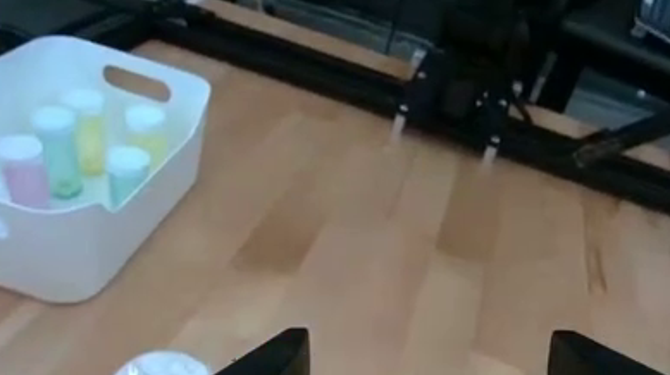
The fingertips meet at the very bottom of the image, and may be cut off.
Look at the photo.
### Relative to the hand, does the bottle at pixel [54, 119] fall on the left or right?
left

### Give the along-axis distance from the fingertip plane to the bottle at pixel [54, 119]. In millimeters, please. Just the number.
290

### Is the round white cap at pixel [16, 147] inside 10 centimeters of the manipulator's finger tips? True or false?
false

